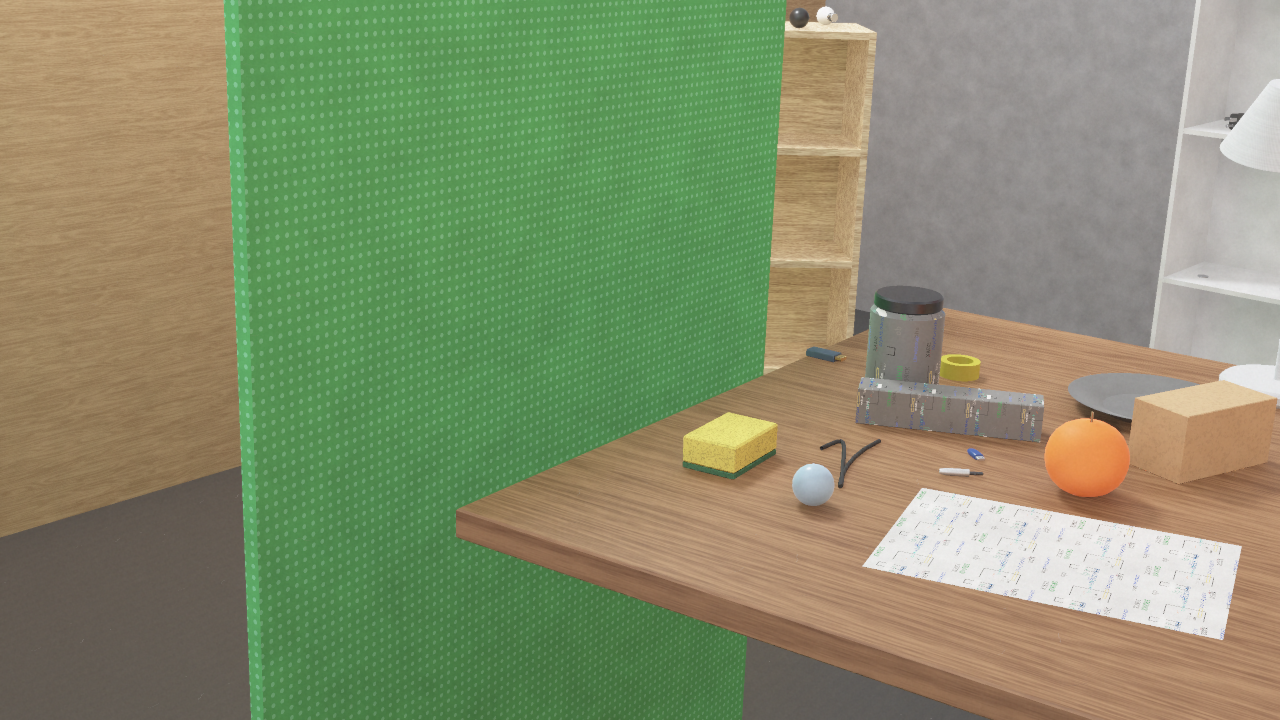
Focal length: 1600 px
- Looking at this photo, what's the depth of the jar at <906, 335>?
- It's roughly 1.76m from the lens.
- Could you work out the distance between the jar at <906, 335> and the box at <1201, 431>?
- 0.33m
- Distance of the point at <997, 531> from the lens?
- Somewhere near 1.47m.
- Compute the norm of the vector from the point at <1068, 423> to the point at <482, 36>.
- The distance is about 0.76m.
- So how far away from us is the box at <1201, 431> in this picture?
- Close to 1.60m.
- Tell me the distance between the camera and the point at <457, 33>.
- Roughly 1.74m from the viewpoint.
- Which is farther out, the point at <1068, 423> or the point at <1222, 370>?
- The point at <1222, 370>, it's more distant.
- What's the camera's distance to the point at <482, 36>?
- 1.77m, roughly.
